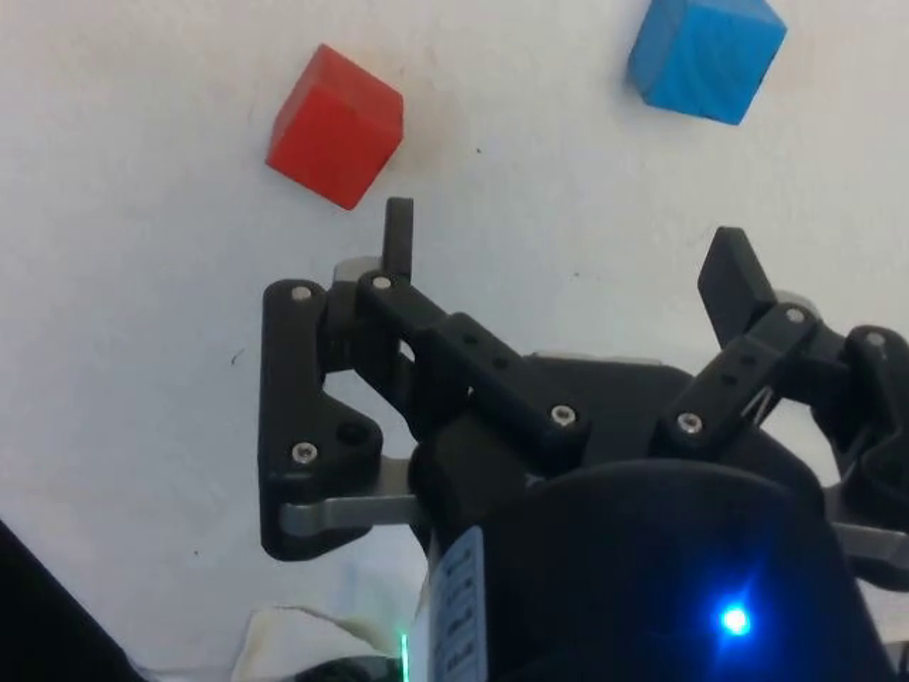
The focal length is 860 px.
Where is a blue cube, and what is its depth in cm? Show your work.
Location: (702, 56)
Endpoints: (638, 36), (769, 67)
Apparent size = sqrt((769 - 638)^2 + (67 - 36)^2) = 135 px
True size ≈ 6.6 cm
Distance from the camera = focal length * true size / apparent size = 860 * 6.6 / 135 = 42.0 cm
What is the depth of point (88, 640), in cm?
77.5
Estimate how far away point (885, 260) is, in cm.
52.9
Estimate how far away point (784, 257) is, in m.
0.525
